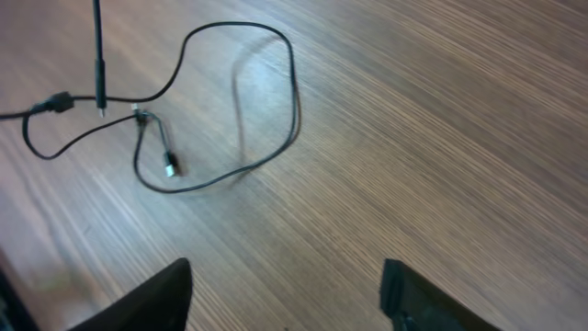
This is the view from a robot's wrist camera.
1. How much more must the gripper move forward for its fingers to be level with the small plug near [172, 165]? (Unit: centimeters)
24.4 cm
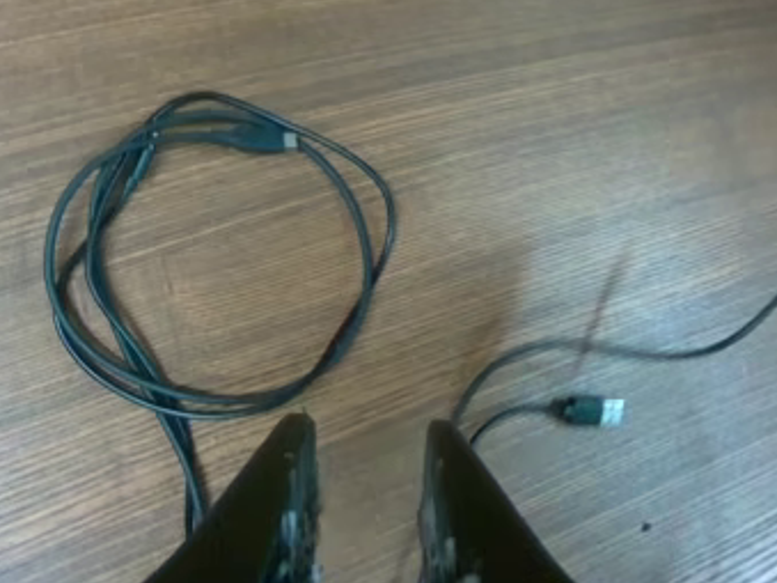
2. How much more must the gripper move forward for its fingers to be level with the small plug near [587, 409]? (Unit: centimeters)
21.4 cm
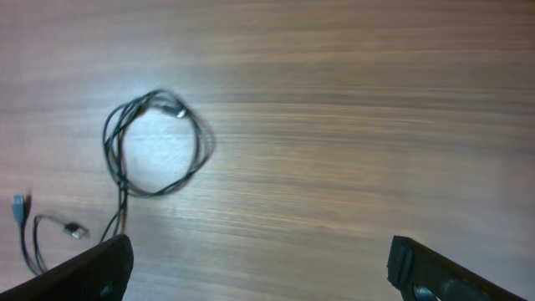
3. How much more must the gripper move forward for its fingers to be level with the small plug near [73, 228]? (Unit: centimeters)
22.7 cm
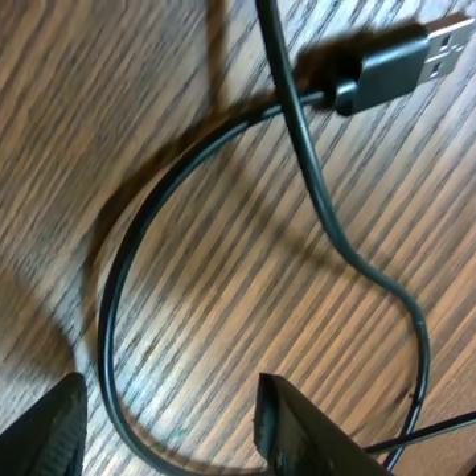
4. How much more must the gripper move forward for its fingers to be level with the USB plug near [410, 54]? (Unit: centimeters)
2.2 cm
